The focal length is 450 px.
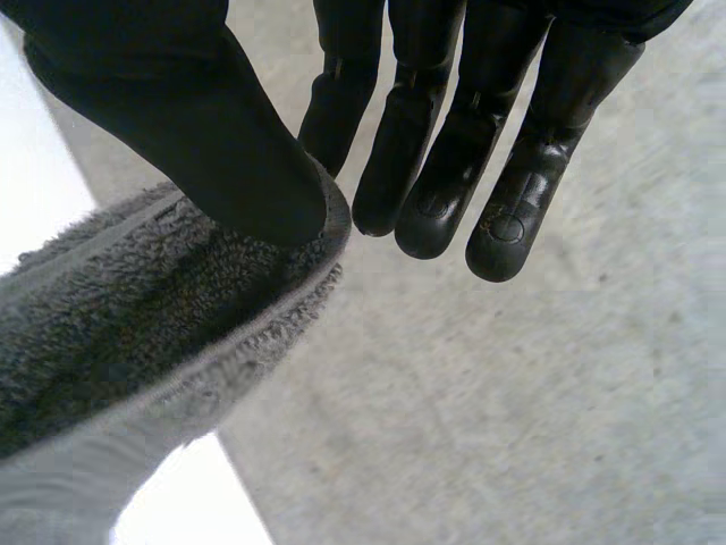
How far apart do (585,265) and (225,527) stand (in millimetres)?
604

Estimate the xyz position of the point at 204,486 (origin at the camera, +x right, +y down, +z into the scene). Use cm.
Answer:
(-20.6, 29.1, 59.4)

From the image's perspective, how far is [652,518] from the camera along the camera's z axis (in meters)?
0.598

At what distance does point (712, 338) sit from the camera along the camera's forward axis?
0.598 meters

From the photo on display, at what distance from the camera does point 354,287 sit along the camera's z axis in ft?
2.133

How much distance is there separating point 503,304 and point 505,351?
65 millimetres

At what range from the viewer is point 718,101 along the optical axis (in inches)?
23.94

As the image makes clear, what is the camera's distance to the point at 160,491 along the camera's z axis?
20.98 inches

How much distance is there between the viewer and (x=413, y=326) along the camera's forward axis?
64.0 cm

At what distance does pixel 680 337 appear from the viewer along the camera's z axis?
0.603 metres

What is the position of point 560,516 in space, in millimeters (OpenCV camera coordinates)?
(278, 341, 610)

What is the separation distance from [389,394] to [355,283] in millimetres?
166

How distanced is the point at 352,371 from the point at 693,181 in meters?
0.543

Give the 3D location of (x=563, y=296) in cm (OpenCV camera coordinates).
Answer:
(28.4, 3.9, 62.0)

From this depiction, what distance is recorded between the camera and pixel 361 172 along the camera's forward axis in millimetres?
655

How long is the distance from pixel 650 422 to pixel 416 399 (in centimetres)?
31.7

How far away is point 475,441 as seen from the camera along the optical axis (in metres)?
0.625

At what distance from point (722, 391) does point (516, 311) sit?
0.288 m
